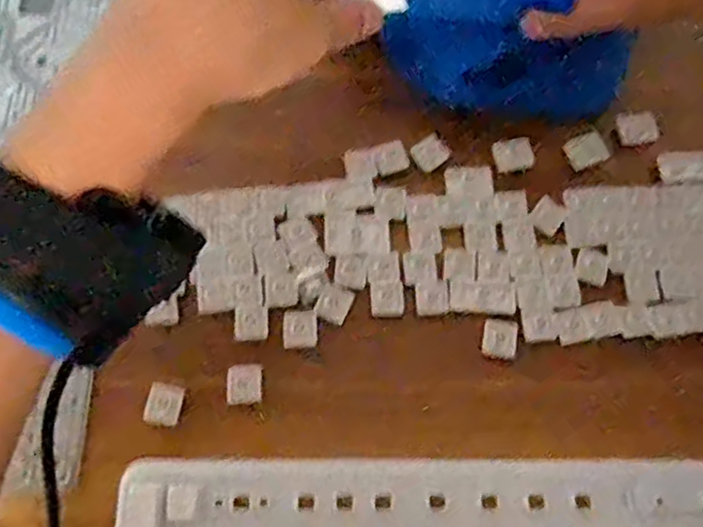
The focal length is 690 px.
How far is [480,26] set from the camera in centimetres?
40.2

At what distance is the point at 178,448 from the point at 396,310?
0.136 m

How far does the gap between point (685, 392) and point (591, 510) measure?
8.7 centimetres

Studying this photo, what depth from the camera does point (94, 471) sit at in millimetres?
353

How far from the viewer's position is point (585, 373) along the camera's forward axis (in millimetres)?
372

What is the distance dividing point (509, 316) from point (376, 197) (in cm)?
10.2

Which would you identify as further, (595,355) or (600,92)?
(600,92)

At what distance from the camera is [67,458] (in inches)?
13.81

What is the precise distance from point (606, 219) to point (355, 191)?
146 mm

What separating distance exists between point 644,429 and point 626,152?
0.165 m

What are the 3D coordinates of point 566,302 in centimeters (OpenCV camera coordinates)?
(12.0, 2.2, 38.3)

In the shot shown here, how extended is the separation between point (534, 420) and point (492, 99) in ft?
0.626

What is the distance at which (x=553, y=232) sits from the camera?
0.396 metres

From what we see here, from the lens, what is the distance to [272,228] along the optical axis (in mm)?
393

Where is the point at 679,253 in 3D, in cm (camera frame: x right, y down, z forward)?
(18.8, -0.6, 39.4)

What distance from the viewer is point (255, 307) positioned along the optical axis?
378mm

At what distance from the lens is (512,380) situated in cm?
37.0

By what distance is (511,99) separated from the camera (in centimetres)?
41.4

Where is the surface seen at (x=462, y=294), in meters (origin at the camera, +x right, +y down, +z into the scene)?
(0.062, 0.017, 0.382)

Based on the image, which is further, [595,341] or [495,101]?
[495,101]
